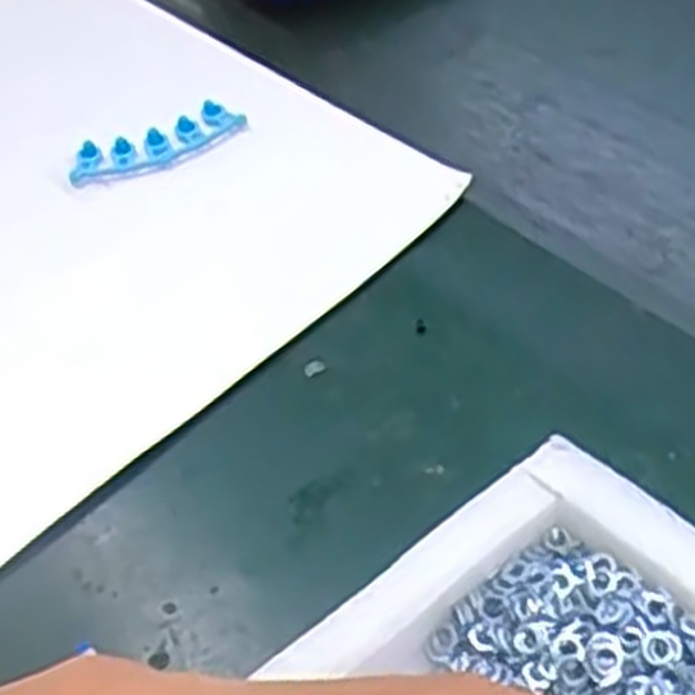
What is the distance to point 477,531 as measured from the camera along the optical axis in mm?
369

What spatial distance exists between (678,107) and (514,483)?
296mm

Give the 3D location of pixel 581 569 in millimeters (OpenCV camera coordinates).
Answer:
(79, 74, 362)

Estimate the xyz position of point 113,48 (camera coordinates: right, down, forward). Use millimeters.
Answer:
(-212, -272, 967)

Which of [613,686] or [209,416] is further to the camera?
[209,416]

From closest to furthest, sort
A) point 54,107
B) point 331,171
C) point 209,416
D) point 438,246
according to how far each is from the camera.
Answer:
point 209,416, point 438,246, point 331,171, point 54,107

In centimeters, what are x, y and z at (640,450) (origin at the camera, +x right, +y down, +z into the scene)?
(11.7, 4.1, 42.8)

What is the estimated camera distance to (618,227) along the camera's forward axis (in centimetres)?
51.5

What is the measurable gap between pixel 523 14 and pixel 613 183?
0.165 metres

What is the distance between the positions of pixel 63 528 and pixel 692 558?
240 mm

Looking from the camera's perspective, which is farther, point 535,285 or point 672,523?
point 535,285

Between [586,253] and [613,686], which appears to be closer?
[613,686]

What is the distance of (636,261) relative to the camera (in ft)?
1.635

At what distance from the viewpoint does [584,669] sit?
1.121ft

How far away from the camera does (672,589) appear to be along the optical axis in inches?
13.79

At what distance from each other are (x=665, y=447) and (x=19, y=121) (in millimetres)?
735

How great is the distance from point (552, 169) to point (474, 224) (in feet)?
0.180

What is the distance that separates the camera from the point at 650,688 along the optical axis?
336 mm

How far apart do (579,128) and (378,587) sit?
297 millimetres

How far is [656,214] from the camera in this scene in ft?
1.698

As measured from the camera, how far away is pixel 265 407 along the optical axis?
0.444 meters

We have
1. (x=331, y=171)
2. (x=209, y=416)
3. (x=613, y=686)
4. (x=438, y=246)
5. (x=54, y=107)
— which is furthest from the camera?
(x=54, y=107)

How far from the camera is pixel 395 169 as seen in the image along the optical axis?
0.745 metres
